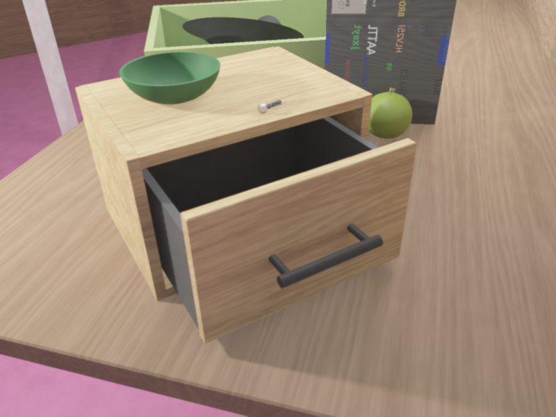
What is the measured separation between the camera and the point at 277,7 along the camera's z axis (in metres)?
1.062

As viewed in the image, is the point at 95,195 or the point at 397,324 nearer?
the point at 397,324

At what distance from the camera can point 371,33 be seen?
0.757 m

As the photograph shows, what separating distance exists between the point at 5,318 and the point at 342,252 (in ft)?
1.109

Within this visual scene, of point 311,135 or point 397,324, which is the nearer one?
point 397,324

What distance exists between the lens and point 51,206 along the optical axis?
2.147ft

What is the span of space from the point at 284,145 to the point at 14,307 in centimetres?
35.3

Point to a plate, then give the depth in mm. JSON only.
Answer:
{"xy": [238, 30], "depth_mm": 872}

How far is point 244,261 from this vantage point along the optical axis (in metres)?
0.423

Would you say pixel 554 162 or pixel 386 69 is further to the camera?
pixel 386 69

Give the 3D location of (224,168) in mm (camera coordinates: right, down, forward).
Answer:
(-65, -48, 608)

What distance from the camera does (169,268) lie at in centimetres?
49.6

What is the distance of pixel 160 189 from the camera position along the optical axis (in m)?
0.454

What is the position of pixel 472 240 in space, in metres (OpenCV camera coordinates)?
(0.226, 0.037, 0.581)

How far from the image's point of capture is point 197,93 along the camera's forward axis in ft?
1.624

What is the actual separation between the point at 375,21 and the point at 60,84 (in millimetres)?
1638

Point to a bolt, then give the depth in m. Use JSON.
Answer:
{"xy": [265, 108], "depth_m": 0.484}

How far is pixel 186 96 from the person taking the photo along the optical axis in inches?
19.31

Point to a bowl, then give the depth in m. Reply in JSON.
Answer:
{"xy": [171, 74], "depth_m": 0.553}

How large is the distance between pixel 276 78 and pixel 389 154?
18.2 cm
